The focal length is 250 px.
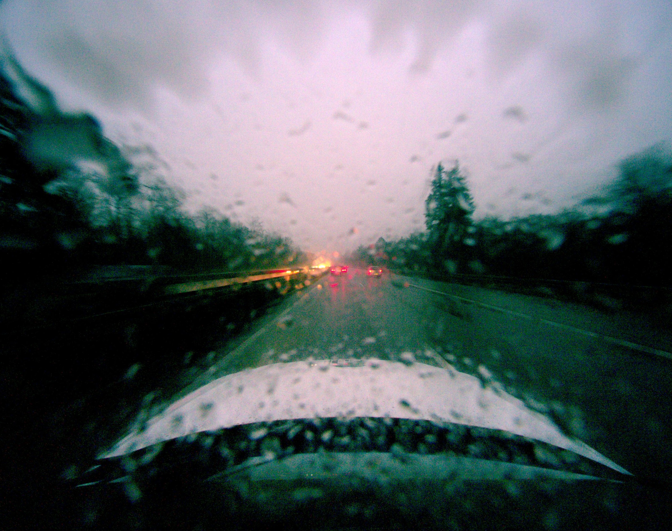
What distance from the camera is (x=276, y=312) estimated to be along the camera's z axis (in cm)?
819

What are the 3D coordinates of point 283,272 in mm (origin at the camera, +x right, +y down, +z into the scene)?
(-4189, 617, 18352)

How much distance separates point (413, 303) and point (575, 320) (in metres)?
4.59

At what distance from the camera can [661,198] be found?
17.9m

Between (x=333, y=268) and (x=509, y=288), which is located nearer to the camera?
(x=509, y=288)

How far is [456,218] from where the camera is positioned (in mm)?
64061

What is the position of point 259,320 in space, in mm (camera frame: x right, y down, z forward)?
(-2353, 1613, 7278)

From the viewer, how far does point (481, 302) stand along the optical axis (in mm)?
9850

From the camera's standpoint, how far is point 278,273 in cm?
1669

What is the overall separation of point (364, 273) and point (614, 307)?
22271 mm

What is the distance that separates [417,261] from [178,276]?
30451mm

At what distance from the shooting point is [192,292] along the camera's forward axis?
775cm

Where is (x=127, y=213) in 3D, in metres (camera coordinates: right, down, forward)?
(-32.20, -7.53, 37.95)

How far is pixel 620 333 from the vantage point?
17.8 ft

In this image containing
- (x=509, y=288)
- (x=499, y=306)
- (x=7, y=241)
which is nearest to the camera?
(x=499, y=306)

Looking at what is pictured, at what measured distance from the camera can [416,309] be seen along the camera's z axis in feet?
28.1

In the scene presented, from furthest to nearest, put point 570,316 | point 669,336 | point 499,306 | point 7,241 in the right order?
point 7,241 > point 499,306 > point 570,316 > point 669,336

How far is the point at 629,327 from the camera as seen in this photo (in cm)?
587

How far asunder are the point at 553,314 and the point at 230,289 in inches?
402

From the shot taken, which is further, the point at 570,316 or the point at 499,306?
the point at 499,306

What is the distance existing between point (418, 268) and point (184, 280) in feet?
99.6

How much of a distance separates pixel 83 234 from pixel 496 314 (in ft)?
143

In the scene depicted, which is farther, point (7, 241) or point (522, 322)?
point (7, 241)
